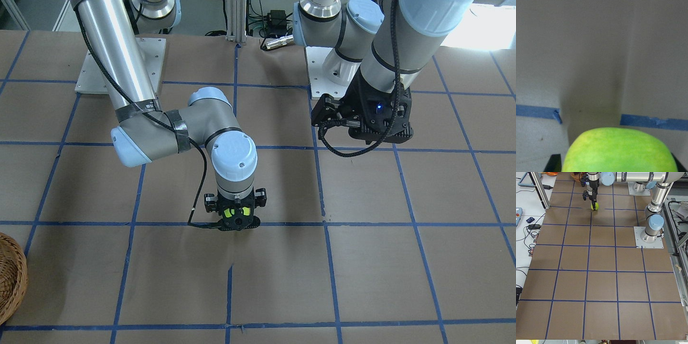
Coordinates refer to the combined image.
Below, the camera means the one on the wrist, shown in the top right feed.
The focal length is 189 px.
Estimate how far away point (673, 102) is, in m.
0.152
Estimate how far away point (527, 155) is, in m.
0.167
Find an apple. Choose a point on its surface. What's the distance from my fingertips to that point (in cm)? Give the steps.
Where the fingertips would meet: at (610, 159), depth ≈ 16.0 cm
Apple: at (620, 161), depth ≈ 10.8 cm
Forward = object depth - fingertip depth = 10.8 - 16.0 = -5.2 cm
Right of the fingertips ≈ 0.2 cm
Down from the fingertips ≈ -1.8 cm
Total distance = sqrt(forward^2 + right^2 + down^2) = sqrt((-5.2)^2 + 0.2^2 + (-1.8)^2) = 5.5 cm
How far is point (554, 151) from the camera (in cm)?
16.5
